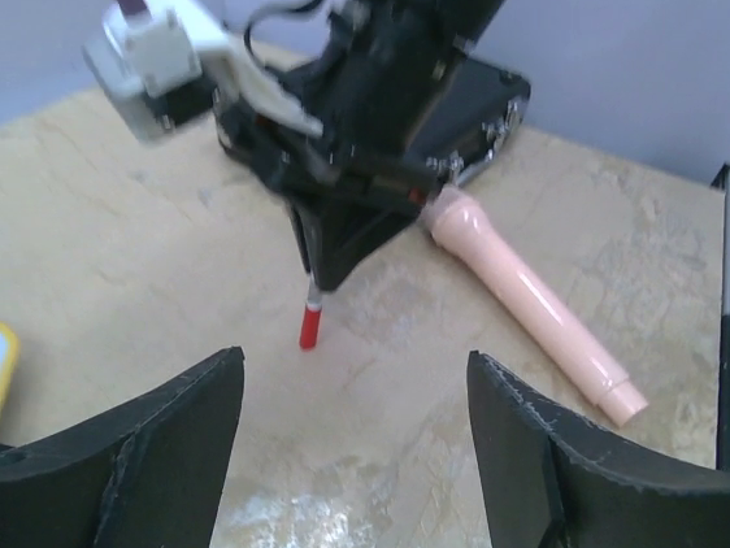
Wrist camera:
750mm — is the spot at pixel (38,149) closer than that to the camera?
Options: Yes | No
Yes
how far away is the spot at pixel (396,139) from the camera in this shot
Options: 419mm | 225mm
225mm
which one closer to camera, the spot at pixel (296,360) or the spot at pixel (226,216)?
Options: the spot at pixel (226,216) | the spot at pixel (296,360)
the spot at pixel (296,360)
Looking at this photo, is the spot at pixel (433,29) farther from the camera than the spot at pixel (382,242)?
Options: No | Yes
No
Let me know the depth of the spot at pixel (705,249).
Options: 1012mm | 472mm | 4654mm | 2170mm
472mm
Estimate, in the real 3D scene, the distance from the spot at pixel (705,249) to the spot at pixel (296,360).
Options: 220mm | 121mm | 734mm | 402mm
402mm
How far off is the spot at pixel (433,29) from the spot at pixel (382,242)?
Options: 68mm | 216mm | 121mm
121mm
